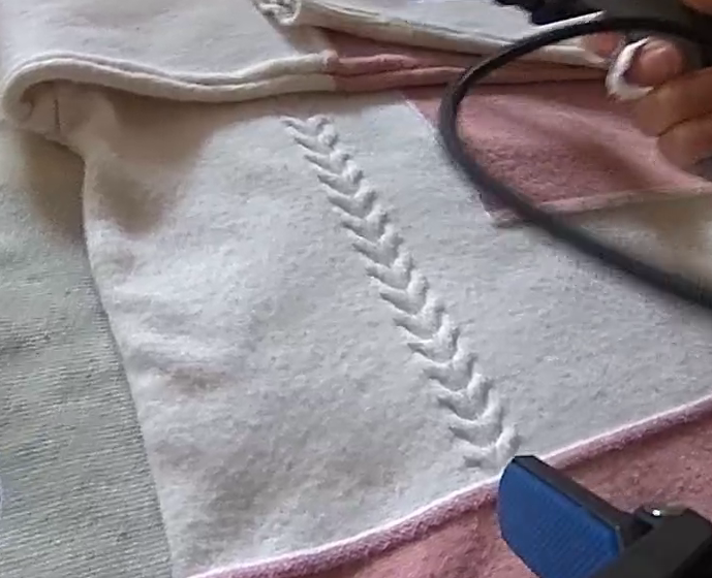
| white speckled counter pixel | white speckled counter not found |
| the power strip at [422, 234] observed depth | can't see any power strip |
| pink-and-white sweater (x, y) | [363, 245] |
